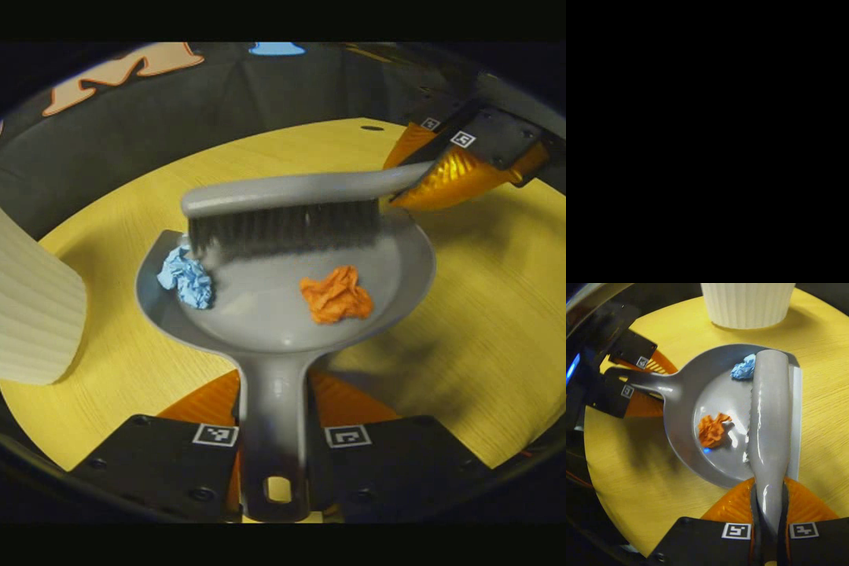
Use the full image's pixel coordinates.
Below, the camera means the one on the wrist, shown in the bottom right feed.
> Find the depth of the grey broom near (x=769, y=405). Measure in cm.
12.0 centimeters
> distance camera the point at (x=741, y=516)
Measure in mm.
87 millimeters
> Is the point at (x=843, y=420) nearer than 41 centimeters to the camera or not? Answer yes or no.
yes
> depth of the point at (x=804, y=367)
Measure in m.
0.241 meters
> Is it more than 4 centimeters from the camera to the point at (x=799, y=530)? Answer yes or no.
yes
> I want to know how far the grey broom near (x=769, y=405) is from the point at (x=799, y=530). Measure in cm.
10.0 centimeters
